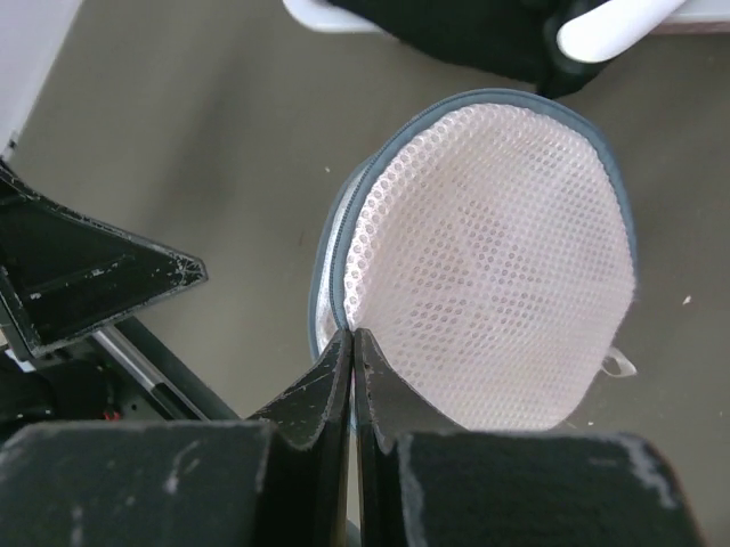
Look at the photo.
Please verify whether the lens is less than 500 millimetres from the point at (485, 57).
yes
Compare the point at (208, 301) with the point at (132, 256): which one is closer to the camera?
the point at (132, 256)
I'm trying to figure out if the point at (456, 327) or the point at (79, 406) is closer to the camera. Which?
the point at (456, 327)
